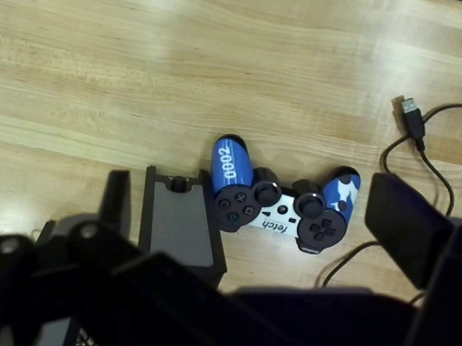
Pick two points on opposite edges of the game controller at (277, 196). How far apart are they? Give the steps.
Actual size ≈ 14.2 cm
Opposite edges: (212, 178), (350, 216)
Size in the image = √((350 - 212)² + (216 - 178)²) = 143 px
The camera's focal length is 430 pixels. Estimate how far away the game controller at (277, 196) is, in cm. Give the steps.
Depth = focal length · actual size / size in the image = 430 · 14.2 / 143 = 42.7 cm
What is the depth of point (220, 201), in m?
0.423
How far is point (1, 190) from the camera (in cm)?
47.3
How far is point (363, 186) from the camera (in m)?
0.469
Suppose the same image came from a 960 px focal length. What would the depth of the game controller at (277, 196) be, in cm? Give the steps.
Depth = focal length · actual size / size in the image = 960 · 14.2 / 143 = 95.3 cm
